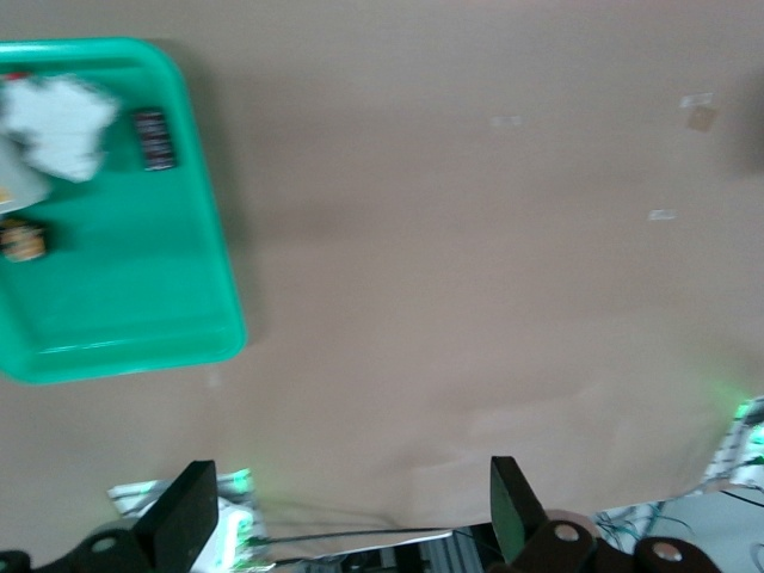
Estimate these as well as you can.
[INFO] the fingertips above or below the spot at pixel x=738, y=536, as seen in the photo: above
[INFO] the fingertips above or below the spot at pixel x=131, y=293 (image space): below
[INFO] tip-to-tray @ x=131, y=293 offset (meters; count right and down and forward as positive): [-0.268, -0.031, 0.342]
